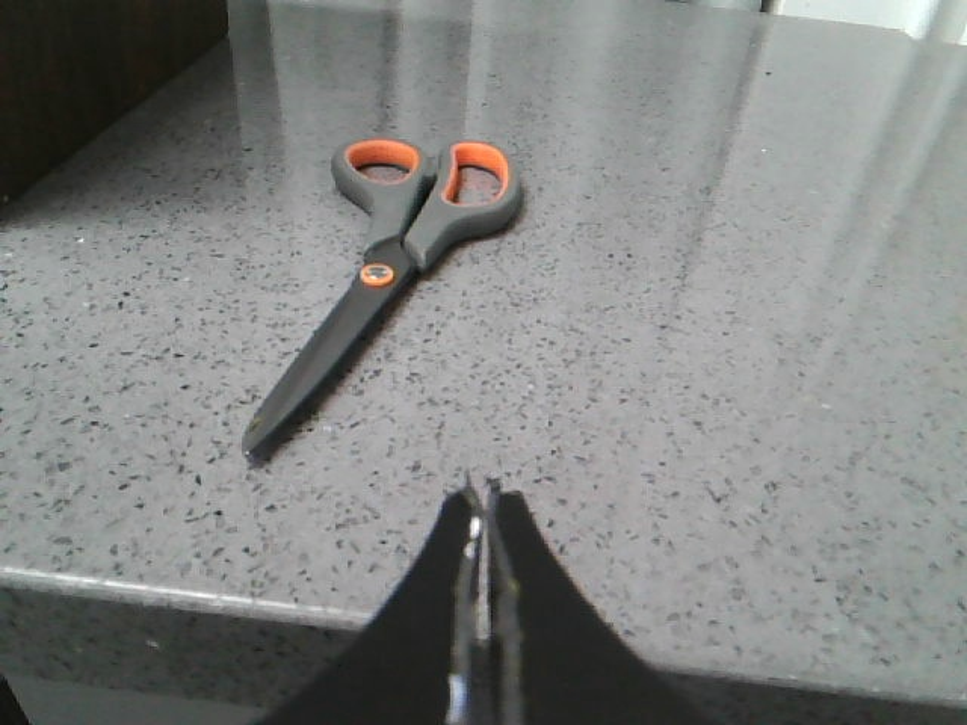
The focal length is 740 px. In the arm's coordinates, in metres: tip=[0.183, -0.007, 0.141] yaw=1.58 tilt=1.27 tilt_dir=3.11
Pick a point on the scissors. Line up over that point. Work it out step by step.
Scissors: pixel (386, 272)
Going straight down, the gripper lands at: (468, 688)
Offset right in the picture: about -0.029 m
Offset up in the picture: about 0.131 m
Picture right, in the arm's axes = (cos(yaw), sin(yaw)) = (cos(1.58), sin(1.58)) = (-0.009, 1.000)
Picture up, in the arm's axes = (-sin(yaw), cos(yaw)) = (-1.000, -0.009)
Move = offset right * picture right + offset up * picture up = -0.029 * (-0.009, 1.000) + 0.131 * (-1.000, -0.009) = (-0.131, -0.030) m
New position = tip + move = (0.183, -0.007) + (-0.131, -0.030) = (0.052, -0.037) m
Length of the move = sqrt((-0.131)^2 + (-0.030)^2) = 0.134 m
Lined up already (within 0.02 m)? 0.134 >= 0.02, so no
